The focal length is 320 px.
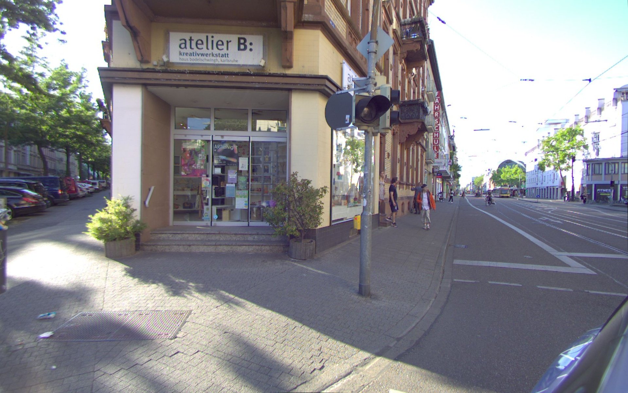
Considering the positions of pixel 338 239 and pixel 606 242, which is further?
pixel 606 242

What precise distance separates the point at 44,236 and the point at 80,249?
269 cm

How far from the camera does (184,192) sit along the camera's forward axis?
1118cm

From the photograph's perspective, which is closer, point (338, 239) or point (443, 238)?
point (338, 239)

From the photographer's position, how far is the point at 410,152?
64.7 feet

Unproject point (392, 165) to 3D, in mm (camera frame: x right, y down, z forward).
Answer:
(3672, -1151, 14501)

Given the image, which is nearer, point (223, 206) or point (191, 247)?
point (191, 247)

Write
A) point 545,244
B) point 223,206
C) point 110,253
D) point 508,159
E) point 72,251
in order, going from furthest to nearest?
point 508,159 > point 545,244 > point 223,206 > point 72,251 > point 110,253

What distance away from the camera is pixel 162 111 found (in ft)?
23.7

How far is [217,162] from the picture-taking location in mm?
7804

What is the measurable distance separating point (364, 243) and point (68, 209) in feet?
57.9

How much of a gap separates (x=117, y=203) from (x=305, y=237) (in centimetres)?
366

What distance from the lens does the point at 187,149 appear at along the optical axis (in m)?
7.80

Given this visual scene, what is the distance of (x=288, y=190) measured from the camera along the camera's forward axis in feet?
19.5

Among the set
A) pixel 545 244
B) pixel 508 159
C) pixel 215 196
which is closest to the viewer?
pixel 215 196

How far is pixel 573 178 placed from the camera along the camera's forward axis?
74082 millimetres

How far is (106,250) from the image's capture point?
595cm

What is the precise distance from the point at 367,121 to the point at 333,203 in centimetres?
309

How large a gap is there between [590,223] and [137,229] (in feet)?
62.9

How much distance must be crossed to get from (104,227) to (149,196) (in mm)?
1007

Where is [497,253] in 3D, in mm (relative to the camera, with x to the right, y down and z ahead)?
(4705, 1474, 8132)

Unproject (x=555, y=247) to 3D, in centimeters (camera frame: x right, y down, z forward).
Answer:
(678, 144, 895)

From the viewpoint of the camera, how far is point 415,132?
15.8m
